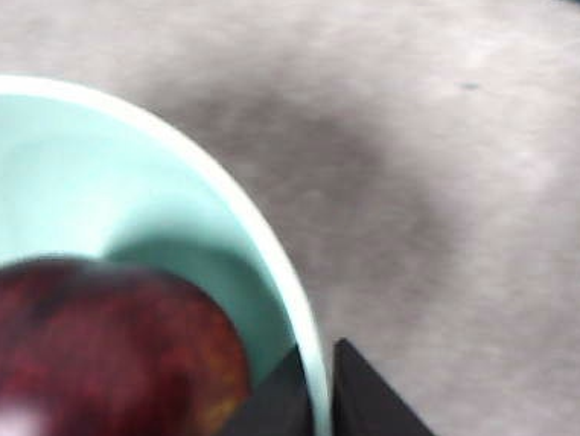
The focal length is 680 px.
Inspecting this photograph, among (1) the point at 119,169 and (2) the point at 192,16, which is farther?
(2) the point at 192,16

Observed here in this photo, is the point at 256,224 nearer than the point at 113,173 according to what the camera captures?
Yes

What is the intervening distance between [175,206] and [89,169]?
1.9cm

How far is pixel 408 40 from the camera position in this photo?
162 mm

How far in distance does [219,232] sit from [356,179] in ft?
0.121

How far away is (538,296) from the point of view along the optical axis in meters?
0.149

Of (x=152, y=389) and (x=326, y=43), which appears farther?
(x=326, y=43)

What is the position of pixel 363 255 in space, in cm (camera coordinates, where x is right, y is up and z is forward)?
(1.7, -0.9, 16.0)

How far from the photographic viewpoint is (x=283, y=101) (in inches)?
6.64

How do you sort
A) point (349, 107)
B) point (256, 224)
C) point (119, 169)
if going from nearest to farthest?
point (256, 224)
point (119, 169)
point (349, 107)

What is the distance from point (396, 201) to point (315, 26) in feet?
0.159

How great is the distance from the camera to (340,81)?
0.165 m

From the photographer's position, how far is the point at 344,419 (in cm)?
9.7

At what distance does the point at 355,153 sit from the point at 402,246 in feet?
0.082

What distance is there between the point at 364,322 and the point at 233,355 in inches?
1.39

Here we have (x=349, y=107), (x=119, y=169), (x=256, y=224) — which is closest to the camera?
(x=256, y=224)

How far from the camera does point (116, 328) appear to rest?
0.119 metres

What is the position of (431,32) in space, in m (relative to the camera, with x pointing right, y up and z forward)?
(0.034, 0.044, 0.161)

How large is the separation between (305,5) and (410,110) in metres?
0.038

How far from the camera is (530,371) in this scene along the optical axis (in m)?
0.148

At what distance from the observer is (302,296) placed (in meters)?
0.106

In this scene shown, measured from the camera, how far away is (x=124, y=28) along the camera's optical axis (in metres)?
0.182

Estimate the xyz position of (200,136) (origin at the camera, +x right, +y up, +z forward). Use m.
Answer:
(-0.023, 0.021, 0.174)
